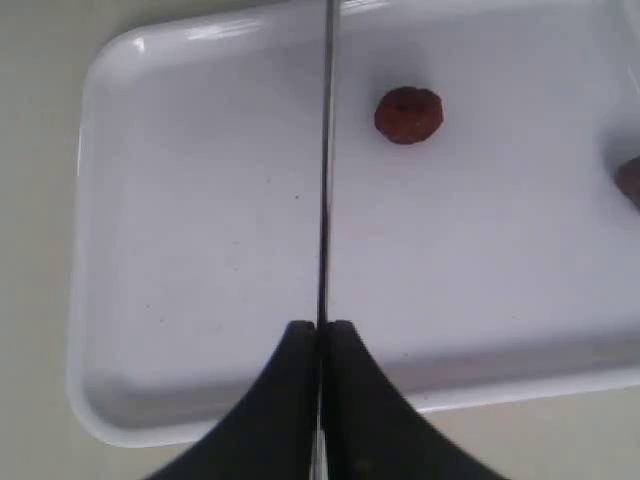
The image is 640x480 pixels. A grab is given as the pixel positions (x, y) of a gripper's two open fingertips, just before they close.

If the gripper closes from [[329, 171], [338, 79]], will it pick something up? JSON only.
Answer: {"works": false, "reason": "misses"}

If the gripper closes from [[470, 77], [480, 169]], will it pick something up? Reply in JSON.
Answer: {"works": false, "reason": "misses"}

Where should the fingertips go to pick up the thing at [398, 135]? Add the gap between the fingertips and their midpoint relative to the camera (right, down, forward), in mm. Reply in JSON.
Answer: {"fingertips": [[405, 168], [407, 78]], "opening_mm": 44, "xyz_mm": [39, -43, 217]}

